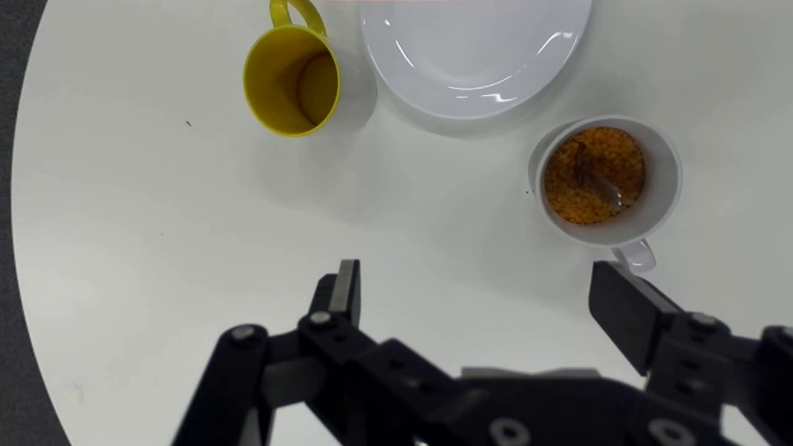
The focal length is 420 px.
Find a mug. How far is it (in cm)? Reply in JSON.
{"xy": [621, 233], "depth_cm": 31.7}
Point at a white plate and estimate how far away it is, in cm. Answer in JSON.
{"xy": [469, 54], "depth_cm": 37.2}
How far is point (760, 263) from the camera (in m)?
0.350
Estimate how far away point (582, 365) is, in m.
0.403
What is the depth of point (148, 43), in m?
0.449
